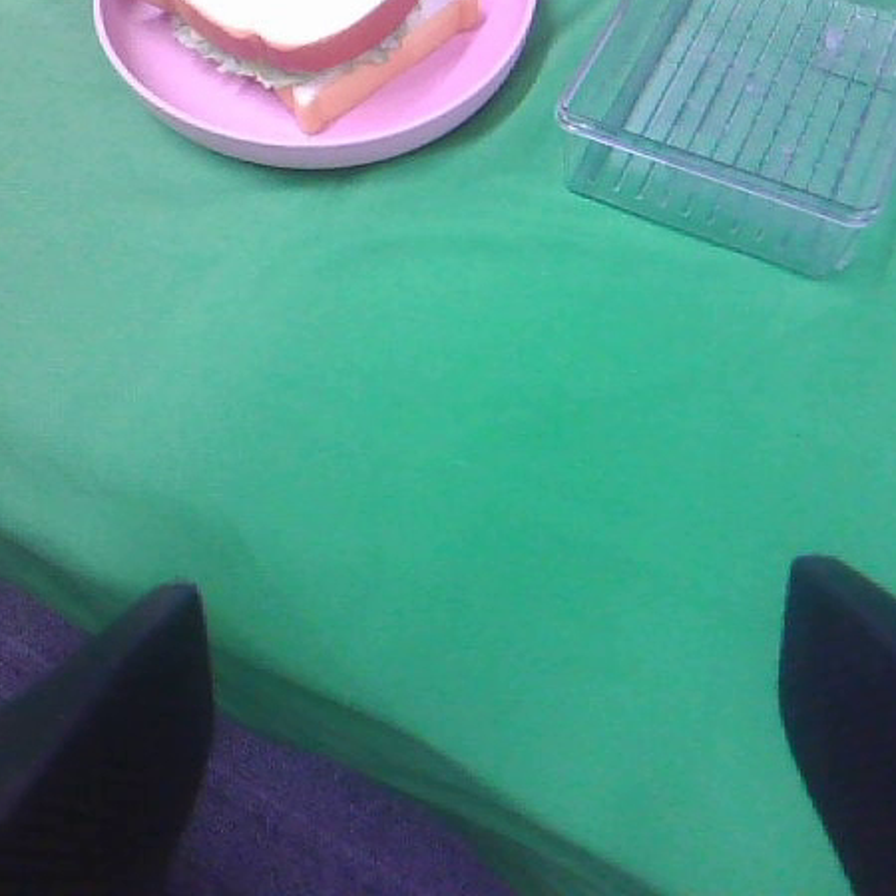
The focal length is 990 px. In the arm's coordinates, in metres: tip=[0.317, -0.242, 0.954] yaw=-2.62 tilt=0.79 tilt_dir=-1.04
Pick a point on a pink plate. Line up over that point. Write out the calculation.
Pink plate: pixel (224, 110)
Going straight down, the gripper lands at: (470, 763)
Error right in the image ≈ -0.110 m
Error up in the image ≈ 0.279 m
Image right, in the arm's axes = (cos(yaw), sin(yaw)) = (cos(-2.62), sin(-2.62)) = (-0.867, -0.498)
Image up, in the arm's axes = (-sin(yaw), cos(yaw)) = (0.498, -0.867)
Move = error right * image right + error up * image up = -0.110 * (-0.867, -0.498) + 0.279 * (0.498, -0.867) = (0.234, -0.187) m
Target = tip + move = (0.317, -0.242) + (0.234, -0.187) = (0.551, -0.429) m
Distance to move = sqrt(0.234^2 + (-0.187)^2) = 0.300 m
Lined up to begin with (within 0.02 m)? 0.300 >= 0.02, so no
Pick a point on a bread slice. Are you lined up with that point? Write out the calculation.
Bread slice: pixel (448, 10)
Going straight down, the gripper lands at: (470, 763)
Error right in the image ≈ -0.008 m
Error up in the image ≈ 0.332 m
Image right, in the arm's axes = (cos(yaw), sin(yaw)) = (cos(-2.62), sin(-2.62)) = (-0.867, -0.498)
Image up, in the arm's axes = (-sin(yaw), cos(yaw)) = (0.498, -0.867)
Move = error right * image right + error up * image up = -0.008 * (-0.867, -0.498) + 0.332 * (0.498, -0.867) = (0.172, -0.284) m
Target = tip + move = (0.317, -0.242) + (0.172, -0.284) = (0.489, -0.526) m
Distance to move = sqrt(0.172^2 + (-0.284)^2) = 0.332 m
Lined up (within 0.02 m)? 0.332 >= 0.02, so no
